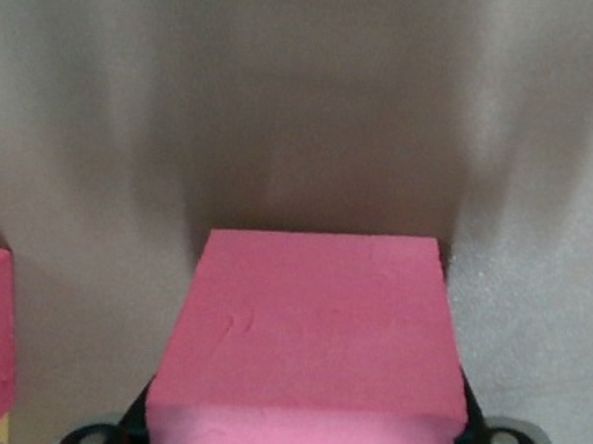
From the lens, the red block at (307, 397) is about 11.5 cm away.
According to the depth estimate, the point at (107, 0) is 15.1 cm from the camera.
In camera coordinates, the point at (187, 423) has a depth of 11.7 cm.
